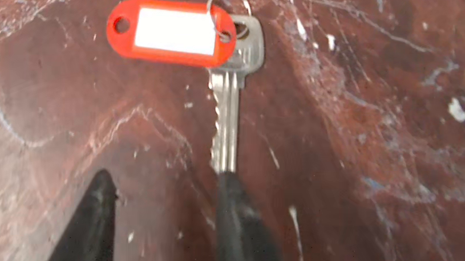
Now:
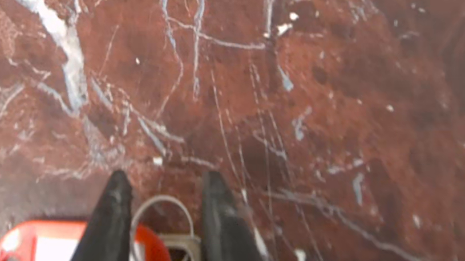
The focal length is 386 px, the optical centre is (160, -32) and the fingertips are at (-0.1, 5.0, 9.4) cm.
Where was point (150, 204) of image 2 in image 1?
out of view
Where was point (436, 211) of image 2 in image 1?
[441, 21]
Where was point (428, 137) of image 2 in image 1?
out of view
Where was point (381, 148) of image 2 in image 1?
out of view
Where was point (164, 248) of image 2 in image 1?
[230, 21]
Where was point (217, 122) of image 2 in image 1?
out of view
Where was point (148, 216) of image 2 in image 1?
[219, 1]
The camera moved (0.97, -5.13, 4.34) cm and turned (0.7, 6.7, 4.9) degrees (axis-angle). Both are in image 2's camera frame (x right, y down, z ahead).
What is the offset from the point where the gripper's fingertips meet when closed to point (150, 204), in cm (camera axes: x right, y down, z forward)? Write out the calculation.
In image 1: out of view, so can't triangulate
Estimated depth ≈ 10.9 cm
Right of the camera ≈ -0.3 cm
Down from the camera ≈ 6.3 cm
From the fingertips = (right, down, depth) − fingertips = (-0.3, 6.3, 10.9) − (-0.1, 5.0, 9.4) = (-0.2, 1.3, 1.5) cm
Between the fingers? maybe
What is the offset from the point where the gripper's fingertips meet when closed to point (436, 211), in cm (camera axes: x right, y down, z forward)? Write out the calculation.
In image 1: (441, 21)
Lens distortion: small
Without the rotation = (441, 21) rotated by (-0.7, -6.7, -4.9) degrees = (381, 1)
Parallax in y = 1 − 211 = -210 px
Pixels from centre = 1 − (-32) = 33 px
Depth = (focal length × move down − pixels from centre × move ahead) / parallax = (386 × (-5.13) − 33 × 4.34) / (-210) = (-1980.18 − 143.22) / (-210) = -2123.4 / (-210) = 10.1 cm
Right of the camera ≈ 7.3 cm
Down from the camera ≈ 6.0 cm
From the fingertips = (right, down, depth) − fingertips = (7.3, 6.0, 10.1) − (-0.1, 5.0, 9.4) = (7.4, 1.0, 0.7) cm
Between the fingers? no
